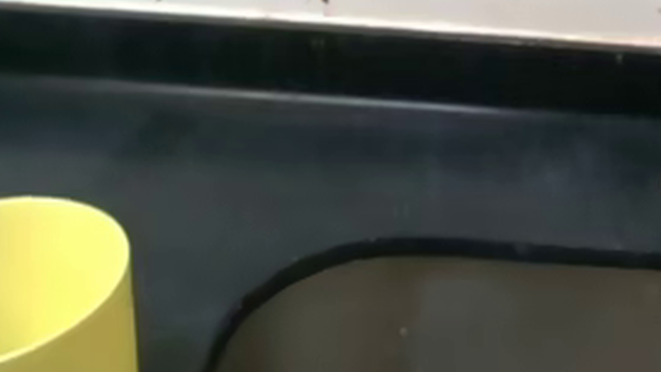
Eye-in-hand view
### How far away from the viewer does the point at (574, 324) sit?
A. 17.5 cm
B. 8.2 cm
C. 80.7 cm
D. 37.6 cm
D.

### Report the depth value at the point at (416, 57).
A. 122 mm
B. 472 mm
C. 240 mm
B.

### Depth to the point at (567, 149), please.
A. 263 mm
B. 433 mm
B.

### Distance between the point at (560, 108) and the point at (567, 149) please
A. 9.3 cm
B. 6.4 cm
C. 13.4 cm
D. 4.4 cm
D.

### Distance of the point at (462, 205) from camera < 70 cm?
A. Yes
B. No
A.

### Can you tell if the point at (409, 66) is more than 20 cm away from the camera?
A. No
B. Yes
B.

